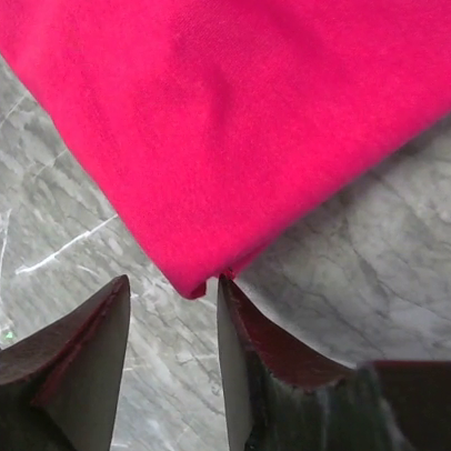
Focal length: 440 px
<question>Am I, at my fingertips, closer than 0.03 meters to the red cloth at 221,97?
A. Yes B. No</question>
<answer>B</answer>
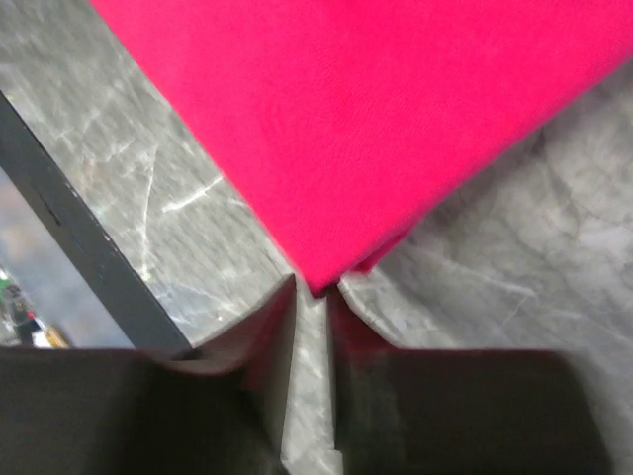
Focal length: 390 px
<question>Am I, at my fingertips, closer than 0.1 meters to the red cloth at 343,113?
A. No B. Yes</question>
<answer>B</answer>
